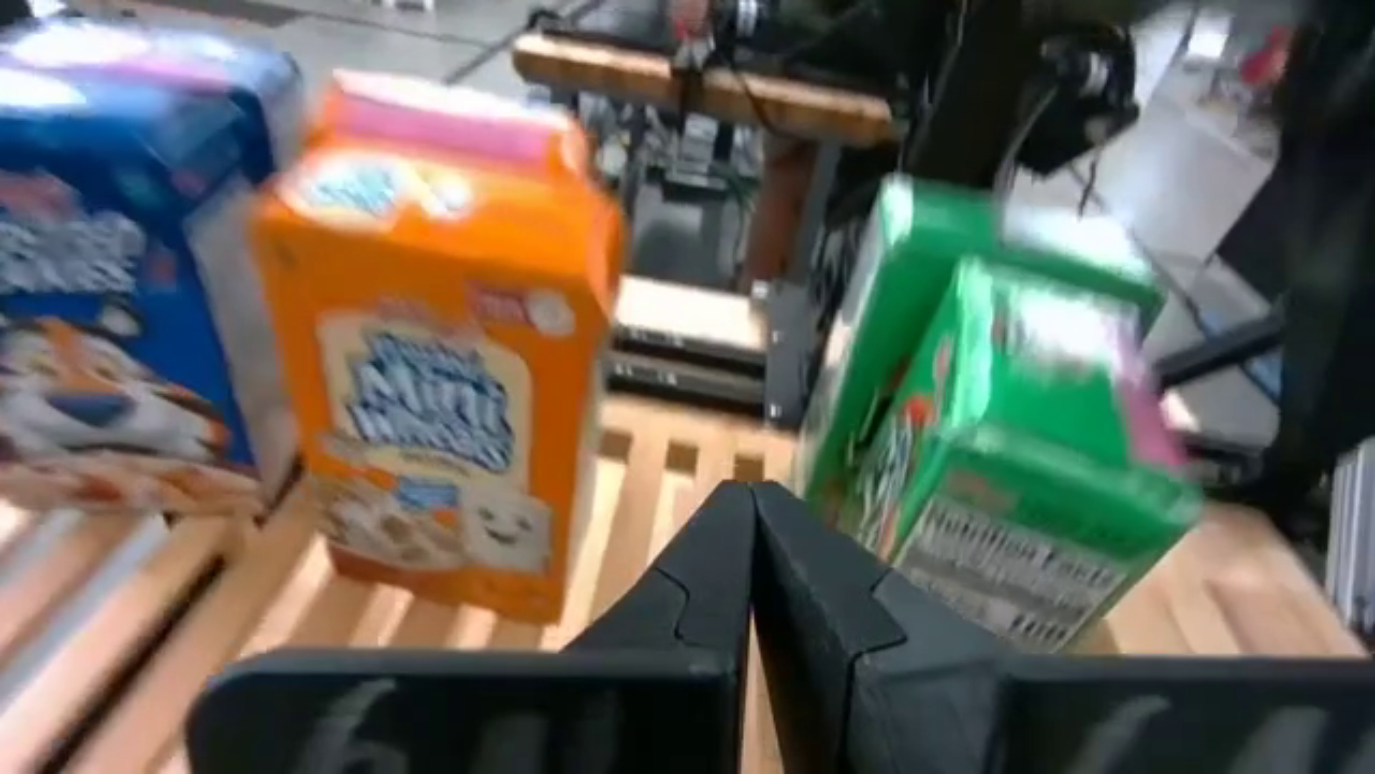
To move the green cereal box seen at [1023, 497] off the picture by the shortest route, should it be slid left or right?
Right

Would tapping the orange box seen at [441, 259] from the left move it closer to the middle of the image?
Yes

Suppose the image is cut in two down the middle and only the left piece is saved. Is the blue cereal box seen at [145, 416] in the saved piece?
Yes

Say someone nudges the green cereal box seen at [1023, 497] straight toward the middle of the picture. Would it slide right or left?
Left

